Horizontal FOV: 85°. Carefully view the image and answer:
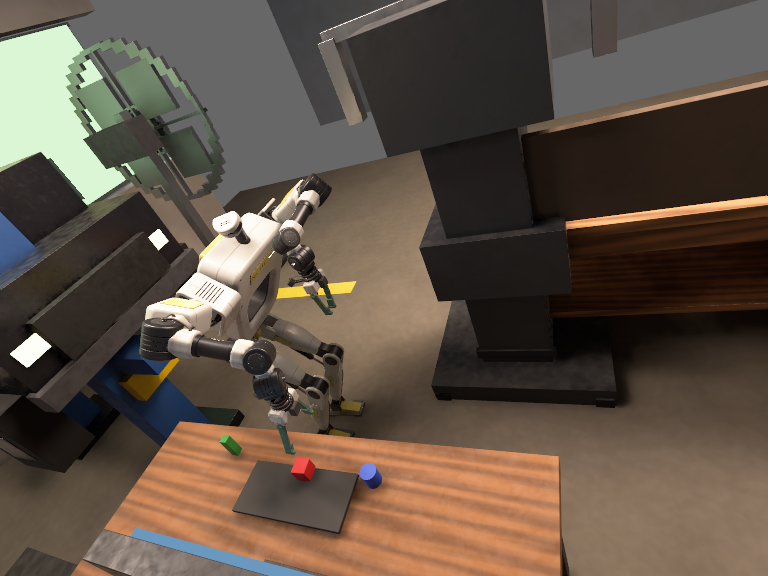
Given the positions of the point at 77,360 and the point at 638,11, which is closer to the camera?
the point at 77,360

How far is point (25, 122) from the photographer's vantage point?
142.20 inches

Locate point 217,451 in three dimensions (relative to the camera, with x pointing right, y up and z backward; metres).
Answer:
(-0.629, -0.618, -1.575)

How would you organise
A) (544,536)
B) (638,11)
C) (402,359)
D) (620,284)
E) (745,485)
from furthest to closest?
(638,11)
(402,359)
(620,284)
(745,485)
(544,536)

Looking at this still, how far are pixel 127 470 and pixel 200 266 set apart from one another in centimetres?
205.3

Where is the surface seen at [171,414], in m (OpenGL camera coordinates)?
(-1.239, -0.738, -2.430)

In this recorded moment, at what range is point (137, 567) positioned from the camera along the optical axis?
2.628 feet

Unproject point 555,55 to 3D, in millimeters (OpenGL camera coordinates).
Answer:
(2692, 3649, -6539)

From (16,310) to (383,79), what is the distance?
1650mm

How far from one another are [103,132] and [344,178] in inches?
116.29

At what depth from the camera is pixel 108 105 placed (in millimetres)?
3414

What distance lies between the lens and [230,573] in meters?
0.730

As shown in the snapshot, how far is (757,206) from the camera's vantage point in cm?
146.3

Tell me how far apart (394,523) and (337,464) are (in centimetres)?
28.3

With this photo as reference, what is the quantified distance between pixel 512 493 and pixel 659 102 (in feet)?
15.255

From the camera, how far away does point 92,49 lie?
3118 millimetres

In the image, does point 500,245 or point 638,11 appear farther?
point 638,11

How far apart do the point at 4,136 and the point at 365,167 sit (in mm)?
3677

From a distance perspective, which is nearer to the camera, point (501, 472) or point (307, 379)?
point (501, 472)

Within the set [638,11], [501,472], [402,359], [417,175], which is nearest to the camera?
[501,472]

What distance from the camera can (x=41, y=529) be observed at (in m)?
2.625

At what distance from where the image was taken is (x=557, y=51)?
6497mm

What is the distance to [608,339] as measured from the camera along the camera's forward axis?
2.141 metres
